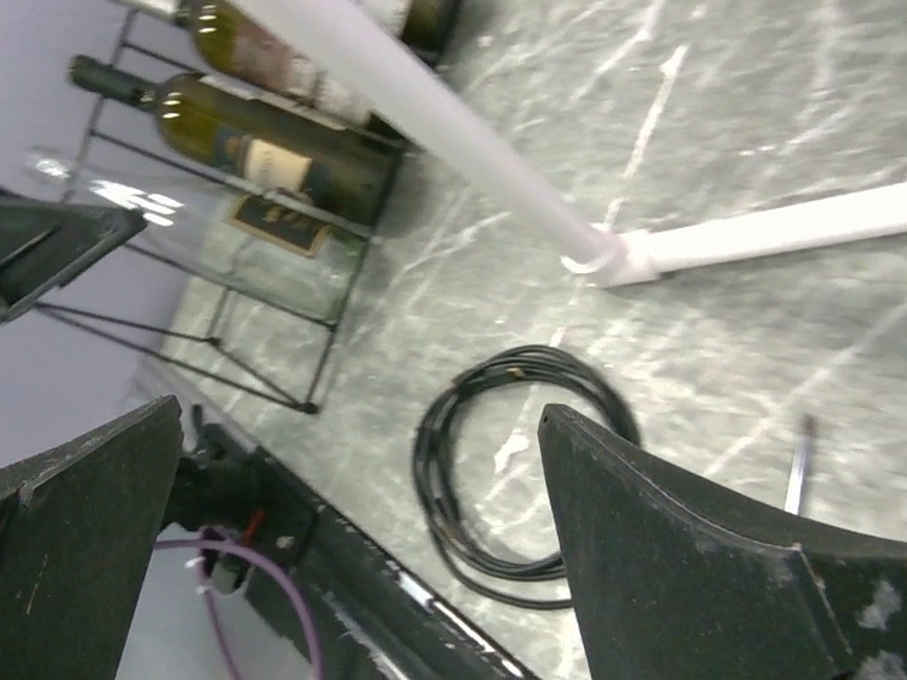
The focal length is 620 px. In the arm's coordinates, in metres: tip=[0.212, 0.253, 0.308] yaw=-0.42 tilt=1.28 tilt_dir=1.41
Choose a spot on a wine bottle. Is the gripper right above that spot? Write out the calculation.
Wine bottle: at (238, 131)
Spot straight below the gripper: (702, 487)
Offset right in the picture ≈ -0.273 m
Offset up in the picture ≈ 0.294 m
Picture right, in the arm's axes = (cos(yaw), sin(yaw)) = (cos(-0.42), sin(-0.42)) = (0.913, -0.408)
Picture up, in the arm's axes = (-sin(yaw), cos(yaw)) = (0.408, 0.913)
Move = offset right * picture right + offset up * picture up = -0.273 * (0.913, -0.408) + 0.294 * (0.408, 0.913) = (-0.129, 0.380) m
New position = tip + move = (0.212, 0.253) + (-0.129, 0.380) = (0.083, 0.633) m
Length of the move = sqrt((-0.129)^2 + 0.380^2) = 0.401 m
Lined up (within 0.02 m)? 0.401 >= 0.02, so no
